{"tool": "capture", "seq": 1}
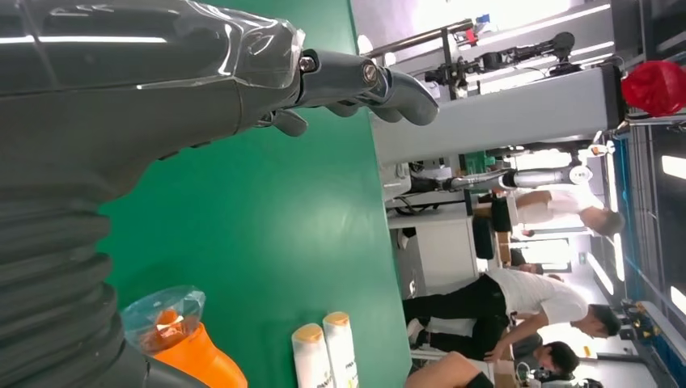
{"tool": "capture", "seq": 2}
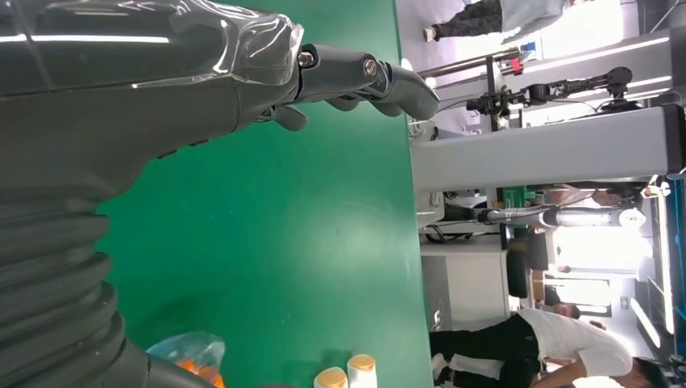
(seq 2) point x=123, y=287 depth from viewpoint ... 22.1 cm
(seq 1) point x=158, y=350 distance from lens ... 21.5 cm
